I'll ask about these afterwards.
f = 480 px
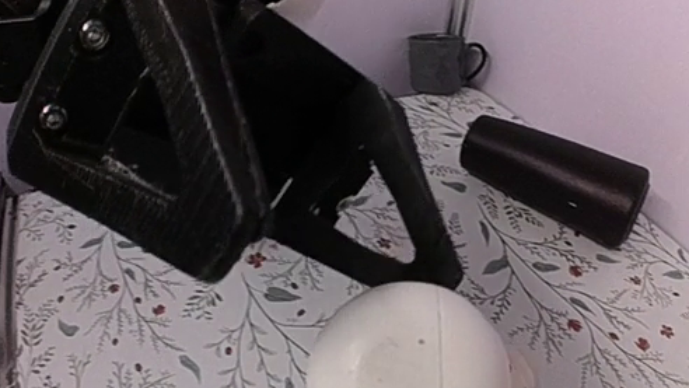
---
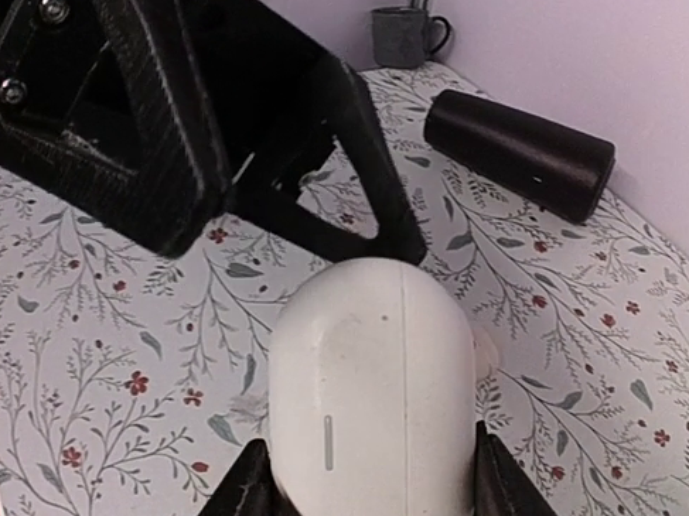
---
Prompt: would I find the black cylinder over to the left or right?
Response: right

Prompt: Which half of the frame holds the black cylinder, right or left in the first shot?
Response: right

